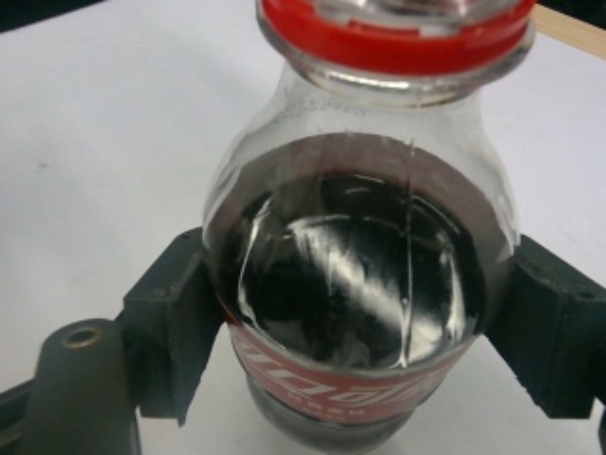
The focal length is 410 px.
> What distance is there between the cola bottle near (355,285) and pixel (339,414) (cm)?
3.5
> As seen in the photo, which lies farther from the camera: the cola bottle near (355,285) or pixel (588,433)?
pixel (588,433)
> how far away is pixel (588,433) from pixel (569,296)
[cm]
14.7
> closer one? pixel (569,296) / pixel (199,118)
pixel (569,296)
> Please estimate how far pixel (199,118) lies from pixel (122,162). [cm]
6.4
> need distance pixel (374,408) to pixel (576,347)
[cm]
4.0
